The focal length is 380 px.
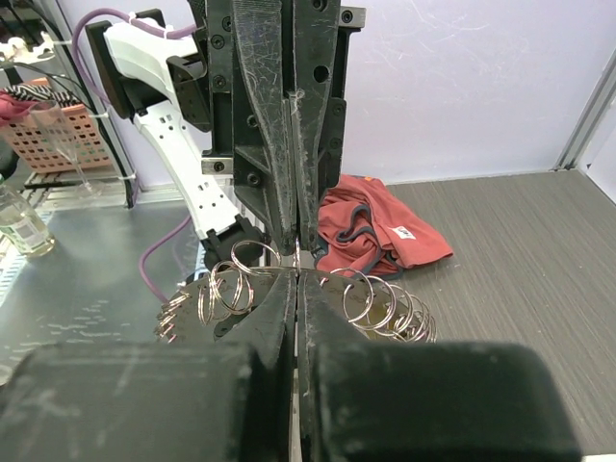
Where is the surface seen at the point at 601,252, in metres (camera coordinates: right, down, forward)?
(0.540, 0.031, 0.677)

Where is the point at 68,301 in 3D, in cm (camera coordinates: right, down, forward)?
(-40.7, 11.6, 65.2)

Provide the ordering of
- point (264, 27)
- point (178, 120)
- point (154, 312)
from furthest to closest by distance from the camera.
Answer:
point (154, 312), point (178, 120), point (264, 27)

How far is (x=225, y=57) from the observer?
18.1cm

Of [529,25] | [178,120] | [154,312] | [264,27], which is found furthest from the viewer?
[529,25]

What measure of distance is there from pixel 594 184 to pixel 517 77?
296 mm

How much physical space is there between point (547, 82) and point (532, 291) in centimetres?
43.8

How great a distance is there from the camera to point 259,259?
0.605m

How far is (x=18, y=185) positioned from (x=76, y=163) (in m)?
0.182

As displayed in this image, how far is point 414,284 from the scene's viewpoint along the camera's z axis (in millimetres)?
648

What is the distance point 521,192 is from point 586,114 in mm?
223

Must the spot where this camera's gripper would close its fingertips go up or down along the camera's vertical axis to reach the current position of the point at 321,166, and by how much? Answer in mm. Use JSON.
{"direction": "up", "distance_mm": 55}

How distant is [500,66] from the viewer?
2.397ft

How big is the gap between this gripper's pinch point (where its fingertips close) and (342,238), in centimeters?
53.6

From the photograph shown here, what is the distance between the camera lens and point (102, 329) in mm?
609

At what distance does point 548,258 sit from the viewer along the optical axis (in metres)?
0.674

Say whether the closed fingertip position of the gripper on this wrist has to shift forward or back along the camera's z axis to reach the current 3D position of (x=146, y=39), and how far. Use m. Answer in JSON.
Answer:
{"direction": "forward", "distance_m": 0.243}

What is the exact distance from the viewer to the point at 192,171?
20.64 inches

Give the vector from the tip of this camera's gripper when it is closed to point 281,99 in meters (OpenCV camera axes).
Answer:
(-0.007, -0.076, 0.013)

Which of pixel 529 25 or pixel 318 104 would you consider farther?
pixel 529 25

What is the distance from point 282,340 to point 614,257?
81.3 cm

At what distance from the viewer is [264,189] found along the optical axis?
0.198m

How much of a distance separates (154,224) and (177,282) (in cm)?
17.4

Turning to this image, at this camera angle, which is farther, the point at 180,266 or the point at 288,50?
the point at 180,266

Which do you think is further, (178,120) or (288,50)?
(178,120)

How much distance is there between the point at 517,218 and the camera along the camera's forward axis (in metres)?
0.748

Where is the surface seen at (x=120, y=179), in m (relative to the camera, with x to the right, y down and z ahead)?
(-0.395, -0.121, 0.816)
